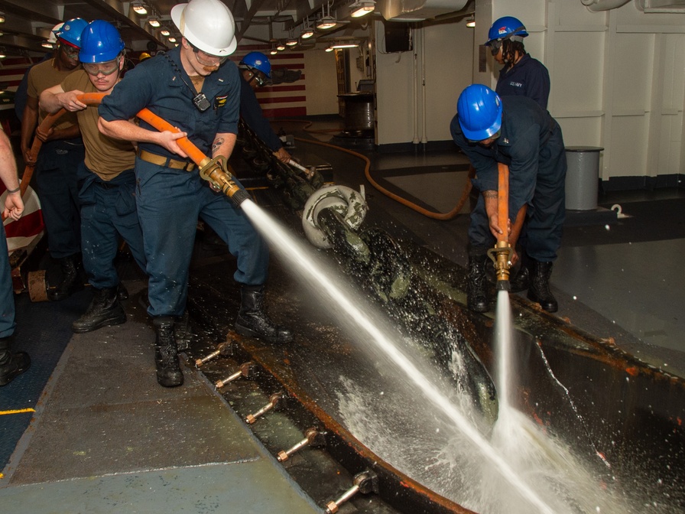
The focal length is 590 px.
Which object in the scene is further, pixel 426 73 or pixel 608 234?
pixel 426 73

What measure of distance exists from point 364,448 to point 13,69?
24780mm

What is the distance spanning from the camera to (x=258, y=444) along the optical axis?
248cm

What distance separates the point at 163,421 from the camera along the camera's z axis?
2.69m

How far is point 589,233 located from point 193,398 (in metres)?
4.17

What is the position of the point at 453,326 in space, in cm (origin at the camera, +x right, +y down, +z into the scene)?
(63, 40, 334)

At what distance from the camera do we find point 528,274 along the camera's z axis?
13.4 feet

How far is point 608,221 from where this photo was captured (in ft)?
19.4

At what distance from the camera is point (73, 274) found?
4419 mm

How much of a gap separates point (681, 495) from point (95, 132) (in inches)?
136

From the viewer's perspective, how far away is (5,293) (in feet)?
10.3

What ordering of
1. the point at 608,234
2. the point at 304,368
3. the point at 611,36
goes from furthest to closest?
the point at 611,36 > the point at 608,234 > the point at 304,368

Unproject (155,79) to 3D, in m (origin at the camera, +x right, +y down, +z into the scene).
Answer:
(-0.85, -0.81, 2.69)

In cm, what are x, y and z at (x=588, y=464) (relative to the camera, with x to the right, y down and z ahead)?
(109, 92, 262)

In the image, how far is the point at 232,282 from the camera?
4.22m

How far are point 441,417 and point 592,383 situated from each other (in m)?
0.75

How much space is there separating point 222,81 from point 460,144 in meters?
1.47

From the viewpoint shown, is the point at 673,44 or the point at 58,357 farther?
the point at 673,44

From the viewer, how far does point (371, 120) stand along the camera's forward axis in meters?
13.3

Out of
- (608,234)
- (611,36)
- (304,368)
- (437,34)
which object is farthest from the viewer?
(437,34)

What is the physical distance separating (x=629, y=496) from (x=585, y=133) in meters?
5.49

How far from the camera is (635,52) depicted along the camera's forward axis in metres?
6.99

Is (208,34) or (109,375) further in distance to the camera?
(109,375)
